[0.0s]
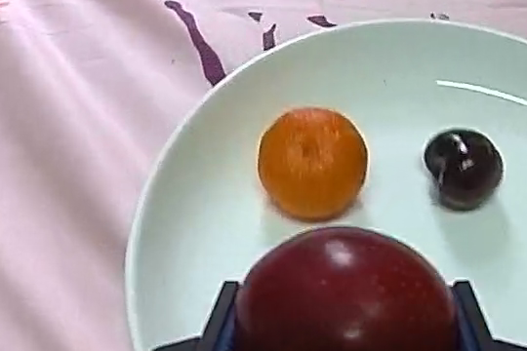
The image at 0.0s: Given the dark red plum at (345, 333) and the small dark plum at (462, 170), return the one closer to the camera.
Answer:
dark red plum
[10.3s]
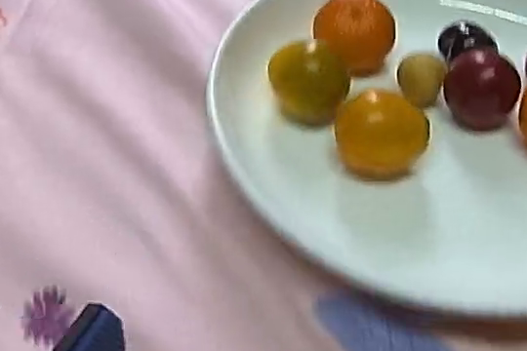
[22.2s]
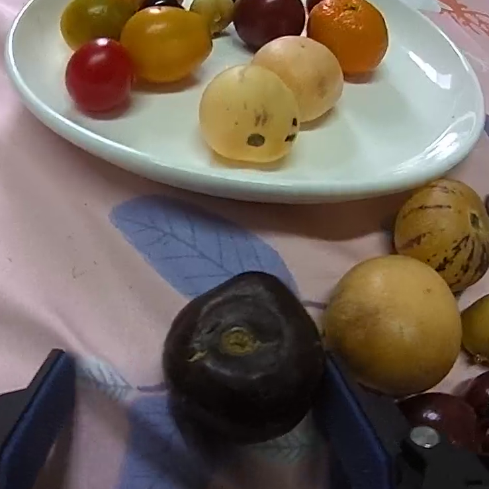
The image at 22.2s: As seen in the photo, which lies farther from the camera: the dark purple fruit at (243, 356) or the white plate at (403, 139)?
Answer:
white plate
